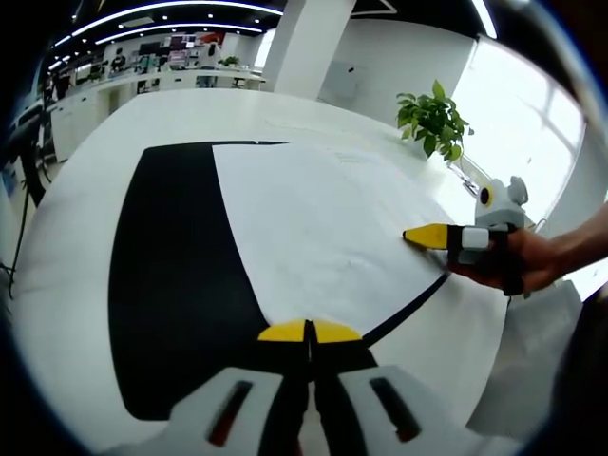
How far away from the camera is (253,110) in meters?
0.470

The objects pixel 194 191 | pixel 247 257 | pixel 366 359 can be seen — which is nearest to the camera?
pixel 366 359

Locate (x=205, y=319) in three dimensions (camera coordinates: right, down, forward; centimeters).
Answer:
(-6.3, 5.7, 10.5)

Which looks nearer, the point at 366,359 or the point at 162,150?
the point at 366,359

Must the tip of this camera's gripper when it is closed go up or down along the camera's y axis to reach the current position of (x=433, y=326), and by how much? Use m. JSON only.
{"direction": "down", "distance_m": 0.036}

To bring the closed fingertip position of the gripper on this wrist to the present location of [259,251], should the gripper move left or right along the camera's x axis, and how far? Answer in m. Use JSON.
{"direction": "left", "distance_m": 0.040}

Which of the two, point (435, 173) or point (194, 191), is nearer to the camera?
point (194, 191)

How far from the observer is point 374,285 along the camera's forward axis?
15.9 cm

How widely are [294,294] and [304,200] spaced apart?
0.366ft

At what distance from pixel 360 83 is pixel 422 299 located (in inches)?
133.02

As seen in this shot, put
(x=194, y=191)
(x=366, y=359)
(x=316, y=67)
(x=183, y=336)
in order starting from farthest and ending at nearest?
(x=316, y=67) > (x=194, y=191) > (x=183, y=336) > (x=366, y=359)

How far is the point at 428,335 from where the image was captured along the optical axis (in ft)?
0.456

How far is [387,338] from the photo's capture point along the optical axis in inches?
5.12

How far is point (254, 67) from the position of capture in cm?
478.4

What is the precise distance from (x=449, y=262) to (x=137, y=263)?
0.310m

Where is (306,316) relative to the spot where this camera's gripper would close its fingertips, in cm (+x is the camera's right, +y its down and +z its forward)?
(-0.4, 0.1, 1.0)

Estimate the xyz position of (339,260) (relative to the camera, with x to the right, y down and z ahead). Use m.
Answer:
(0.028, 0.028, 0.168)

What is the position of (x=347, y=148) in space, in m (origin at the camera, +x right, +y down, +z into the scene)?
(0.083, -0.163, 0.385)

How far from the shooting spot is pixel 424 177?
0.507 metres

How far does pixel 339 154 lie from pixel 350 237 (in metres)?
0.210

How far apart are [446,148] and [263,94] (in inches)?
35.31

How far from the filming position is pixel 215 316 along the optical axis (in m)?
0.108

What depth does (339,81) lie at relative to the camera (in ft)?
8.839

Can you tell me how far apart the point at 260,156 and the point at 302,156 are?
67 mm

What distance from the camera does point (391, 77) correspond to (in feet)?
6.790

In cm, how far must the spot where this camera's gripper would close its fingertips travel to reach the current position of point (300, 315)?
1.2

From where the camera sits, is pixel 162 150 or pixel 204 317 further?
pixel 162 150
